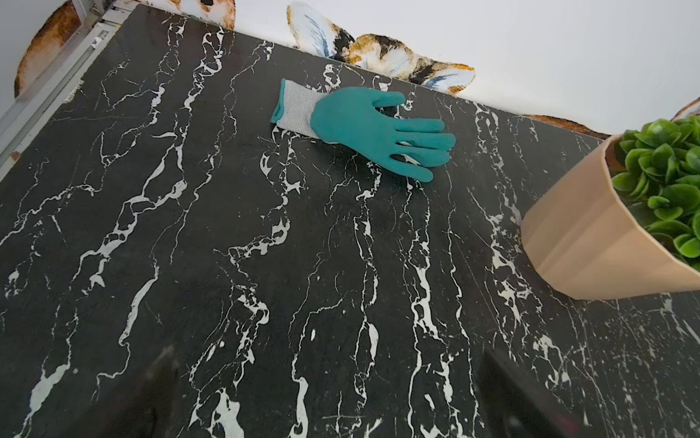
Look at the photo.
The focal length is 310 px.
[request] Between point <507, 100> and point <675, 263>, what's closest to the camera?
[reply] Point <675, 263>.
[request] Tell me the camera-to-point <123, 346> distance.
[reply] 230 mm.
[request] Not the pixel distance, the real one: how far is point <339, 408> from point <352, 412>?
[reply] 11 mm.
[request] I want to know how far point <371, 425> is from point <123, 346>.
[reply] 199 mm.
